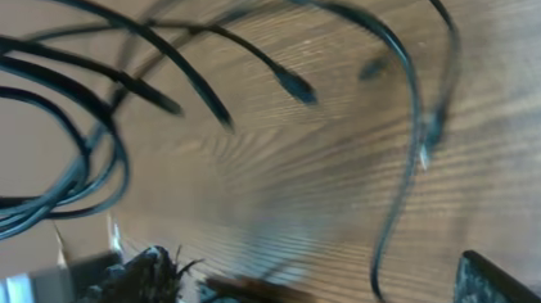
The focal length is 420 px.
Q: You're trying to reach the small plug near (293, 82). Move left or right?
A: left
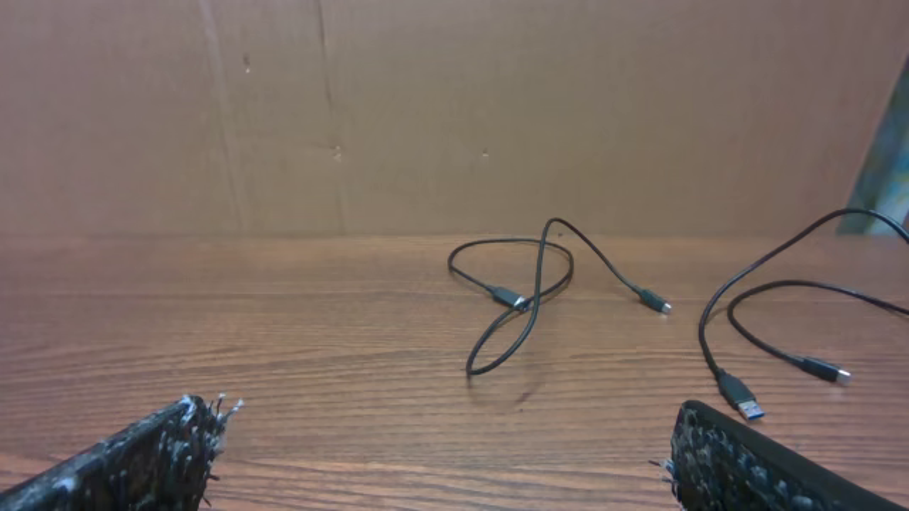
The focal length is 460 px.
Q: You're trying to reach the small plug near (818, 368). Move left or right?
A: right
